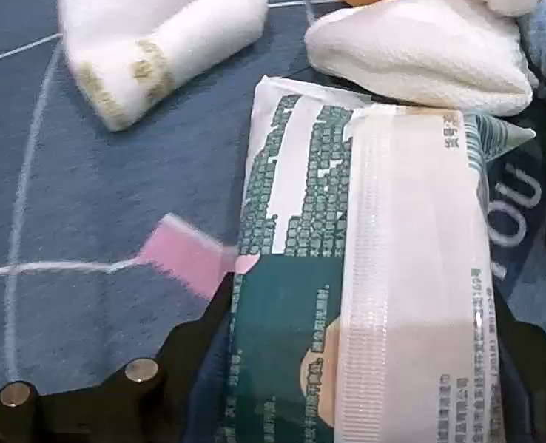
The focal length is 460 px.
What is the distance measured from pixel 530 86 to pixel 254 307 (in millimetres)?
125

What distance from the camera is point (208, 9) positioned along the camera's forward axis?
0.538 ft

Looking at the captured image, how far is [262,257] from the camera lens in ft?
0.349

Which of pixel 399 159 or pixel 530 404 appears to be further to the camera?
pixel 399 159

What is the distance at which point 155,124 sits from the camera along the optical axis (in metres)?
0.171

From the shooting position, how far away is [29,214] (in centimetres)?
15.4

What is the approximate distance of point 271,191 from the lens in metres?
0.116

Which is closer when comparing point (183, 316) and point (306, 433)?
point (306, 433)

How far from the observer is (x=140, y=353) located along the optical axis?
0.426 feet

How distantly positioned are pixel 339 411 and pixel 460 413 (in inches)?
0.98

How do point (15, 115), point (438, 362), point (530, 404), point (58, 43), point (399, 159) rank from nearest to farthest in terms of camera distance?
point (530, 404), point (438, 362), point (399, 159), point (15, 115), point (58, 43)

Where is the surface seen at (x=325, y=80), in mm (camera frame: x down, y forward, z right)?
(-57, 176, 20)

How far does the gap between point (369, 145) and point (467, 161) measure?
27mm

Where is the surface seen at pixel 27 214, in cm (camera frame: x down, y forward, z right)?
(0.0, 15.4, -9.3)

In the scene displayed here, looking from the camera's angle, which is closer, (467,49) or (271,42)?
(467,49)

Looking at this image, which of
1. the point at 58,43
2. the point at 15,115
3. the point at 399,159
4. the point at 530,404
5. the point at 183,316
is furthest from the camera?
the point at 58,43

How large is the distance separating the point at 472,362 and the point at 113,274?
0.359 ft

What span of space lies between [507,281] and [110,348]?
128mm

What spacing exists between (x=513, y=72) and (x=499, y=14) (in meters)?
0.029

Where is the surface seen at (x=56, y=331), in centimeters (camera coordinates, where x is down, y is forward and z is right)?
(3.7, 13.3, -7.1)

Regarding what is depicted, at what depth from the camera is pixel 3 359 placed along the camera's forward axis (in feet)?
0.423

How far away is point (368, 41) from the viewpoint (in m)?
0.136

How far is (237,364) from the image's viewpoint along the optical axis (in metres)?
0.096
